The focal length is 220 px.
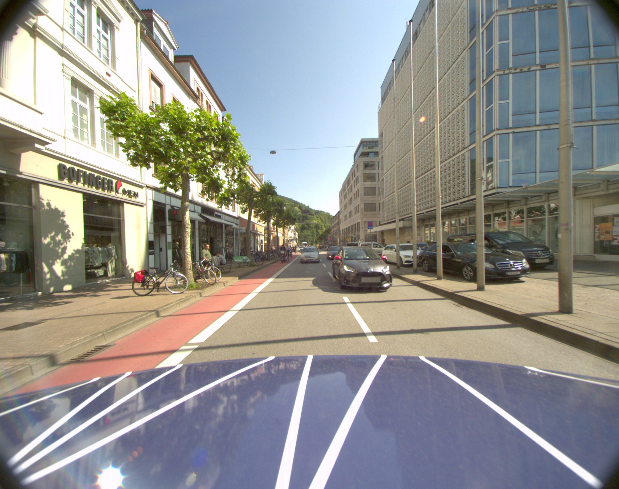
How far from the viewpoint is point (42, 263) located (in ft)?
24.6

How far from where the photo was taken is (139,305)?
20.7 ft

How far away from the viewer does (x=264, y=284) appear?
31.7 feet

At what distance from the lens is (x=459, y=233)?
2102cm

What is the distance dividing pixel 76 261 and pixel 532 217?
81.0ft

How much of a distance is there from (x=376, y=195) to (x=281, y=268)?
162ft

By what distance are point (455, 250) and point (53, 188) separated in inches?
662

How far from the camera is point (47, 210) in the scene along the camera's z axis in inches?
301

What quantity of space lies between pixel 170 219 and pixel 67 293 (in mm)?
6878

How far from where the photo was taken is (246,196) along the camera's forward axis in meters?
16.8

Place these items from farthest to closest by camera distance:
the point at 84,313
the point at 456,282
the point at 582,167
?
the point at 582,167 → the point at 456,282 → the point at 84,313

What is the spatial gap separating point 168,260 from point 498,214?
24168 mm

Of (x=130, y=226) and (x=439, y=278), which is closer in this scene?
(x=439, y=278)

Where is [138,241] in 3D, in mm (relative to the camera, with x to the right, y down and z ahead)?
(-9287, -267, 11706)

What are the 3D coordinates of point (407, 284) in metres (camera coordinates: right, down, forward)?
(3.96, 1.51, 8.87)

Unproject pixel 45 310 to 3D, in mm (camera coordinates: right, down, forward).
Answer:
(-7496, 1779, 6136)

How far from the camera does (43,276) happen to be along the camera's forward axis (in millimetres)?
7497

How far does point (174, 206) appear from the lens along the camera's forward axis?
588 inches

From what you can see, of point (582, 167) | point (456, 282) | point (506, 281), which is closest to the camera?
point (506, 281)

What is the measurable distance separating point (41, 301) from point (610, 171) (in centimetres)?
2218

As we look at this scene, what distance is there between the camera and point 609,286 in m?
6.56

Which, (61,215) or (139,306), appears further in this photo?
(61,215)

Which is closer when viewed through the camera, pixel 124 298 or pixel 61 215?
pixel 124 298
